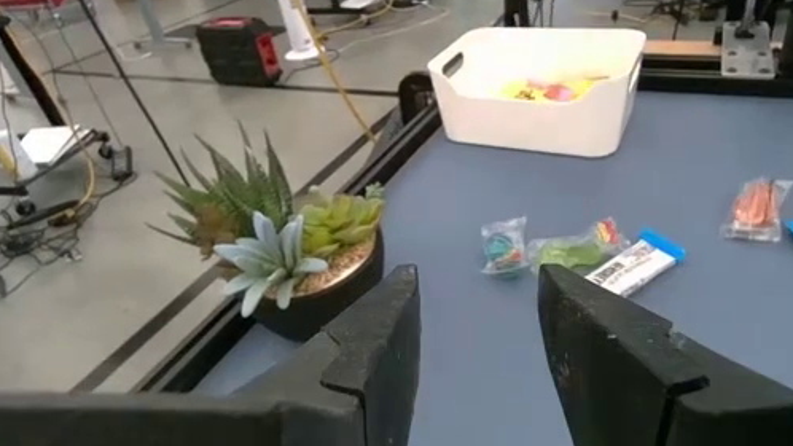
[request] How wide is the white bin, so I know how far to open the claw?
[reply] 18.6 cm
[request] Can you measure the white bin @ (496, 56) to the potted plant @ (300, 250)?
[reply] 38.6 cm
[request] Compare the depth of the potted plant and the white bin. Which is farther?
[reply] the white bin
